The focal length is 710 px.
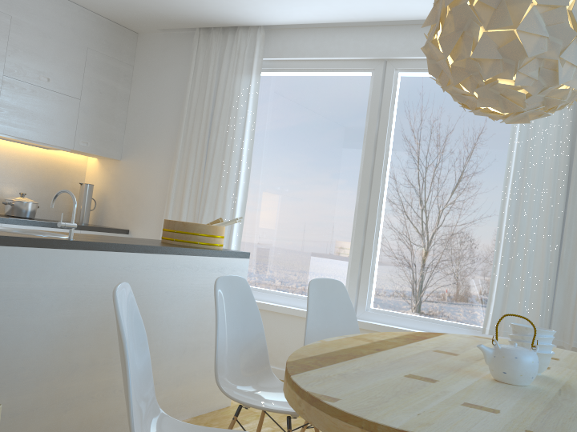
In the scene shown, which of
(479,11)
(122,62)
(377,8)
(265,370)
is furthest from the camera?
(122,62)

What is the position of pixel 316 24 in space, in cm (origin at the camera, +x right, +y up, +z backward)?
(21, 148, -546)

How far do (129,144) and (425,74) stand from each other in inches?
104

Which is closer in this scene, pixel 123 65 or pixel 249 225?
pixel 249 225

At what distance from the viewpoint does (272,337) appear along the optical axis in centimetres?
543

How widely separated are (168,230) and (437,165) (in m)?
2.02

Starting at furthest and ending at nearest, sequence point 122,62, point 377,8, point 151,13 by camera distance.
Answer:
1. point 122,62
2. point 151,13
3. point 377,8

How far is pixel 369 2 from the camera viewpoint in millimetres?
4747

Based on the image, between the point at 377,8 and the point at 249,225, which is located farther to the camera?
the point at 249,225

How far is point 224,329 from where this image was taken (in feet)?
9.07

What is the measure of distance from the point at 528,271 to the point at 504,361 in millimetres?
2496

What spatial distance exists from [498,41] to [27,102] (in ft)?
12.9

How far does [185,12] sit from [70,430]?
345 centimetres

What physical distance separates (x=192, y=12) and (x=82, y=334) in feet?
10.3

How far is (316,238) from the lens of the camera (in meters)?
5.43

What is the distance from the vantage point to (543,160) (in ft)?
15.1

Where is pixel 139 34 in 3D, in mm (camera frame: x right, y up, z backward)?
(-1329, 1623, -6239)

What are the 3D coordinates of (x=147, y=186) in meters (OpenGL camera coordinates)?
(-1.22, 0.25, -6.07)

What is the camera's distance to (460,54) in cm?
239

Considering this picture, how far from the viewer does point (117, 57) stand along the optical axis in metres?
6.04

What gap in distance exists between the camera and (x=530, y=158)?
15.2 ft

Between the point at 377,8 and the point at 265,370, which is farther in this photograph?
the point at 377,8

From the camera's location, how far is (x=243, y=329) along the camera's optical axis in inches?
114
